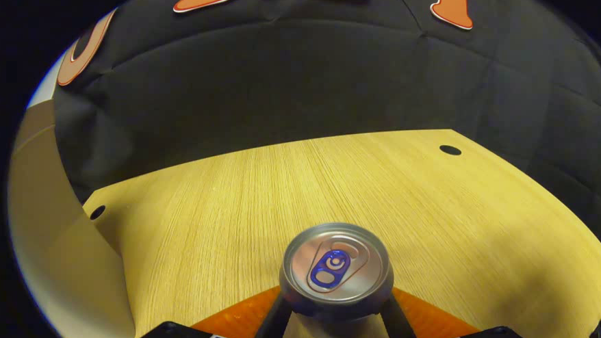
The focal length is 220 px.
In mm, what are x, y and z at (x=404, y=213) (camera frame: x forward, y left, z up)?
(279, -147, -70)

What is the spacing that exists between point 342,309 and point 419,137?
1.773ft

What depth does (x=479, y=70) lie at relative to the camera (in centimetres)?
39.6

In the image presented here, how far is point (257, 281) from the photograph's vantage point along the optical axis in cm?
21.1

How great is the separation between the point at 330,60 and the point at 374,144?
23.6 centimetres

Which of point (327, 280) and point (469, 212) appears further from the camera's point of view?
point (469, 212)

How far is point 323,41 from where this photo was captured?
363 mm

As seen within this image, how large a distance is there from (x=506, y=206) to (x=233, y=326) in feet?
1.413

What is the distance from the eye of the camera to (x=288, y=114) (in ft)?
1.552

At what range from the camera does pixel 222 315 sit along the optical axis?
8.9cm

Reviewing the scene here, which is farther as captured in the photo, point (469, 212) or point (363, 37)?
point (363, 37)

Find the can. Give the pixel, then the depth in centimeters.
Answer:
(335, 272), 9.8 centimeters

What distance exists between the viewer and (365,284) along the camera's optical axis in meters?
0.090

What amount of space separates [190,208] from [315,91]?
356 millimetres

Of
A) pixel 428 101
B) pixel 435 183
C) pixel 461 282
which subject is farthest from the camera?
pixel 428 101

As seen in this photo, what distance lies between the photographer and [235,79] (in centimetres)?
39.2

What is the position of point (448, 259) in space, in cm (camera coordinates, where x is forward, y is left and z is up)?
(19.4, -17.4, -11.8)

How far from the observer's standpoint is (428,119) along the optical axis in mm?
512
